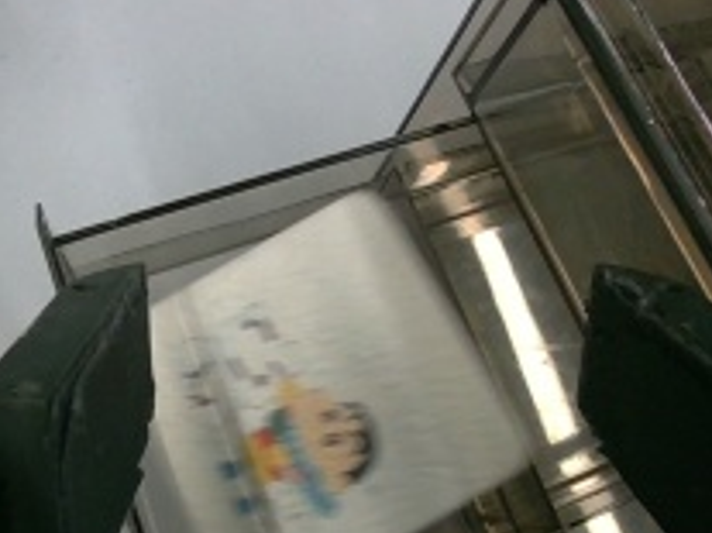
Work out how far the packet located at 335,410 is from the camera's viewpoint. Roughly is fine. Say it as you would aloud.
One hundred thirty-seven millimetres.
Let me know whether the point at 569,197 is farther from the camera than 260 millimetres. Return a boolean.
False
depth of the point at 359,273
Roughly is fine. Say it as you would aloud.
One hundred forty-seven millimetres.
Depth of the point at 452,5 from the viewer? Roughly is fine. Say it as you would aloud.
Two hundred forty millimetres.
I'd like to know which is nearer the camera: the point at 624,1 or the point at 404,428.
The point at 624,1.
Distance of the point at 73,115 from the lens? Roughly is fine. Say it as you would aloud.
One hundred ninety-two millimetres.
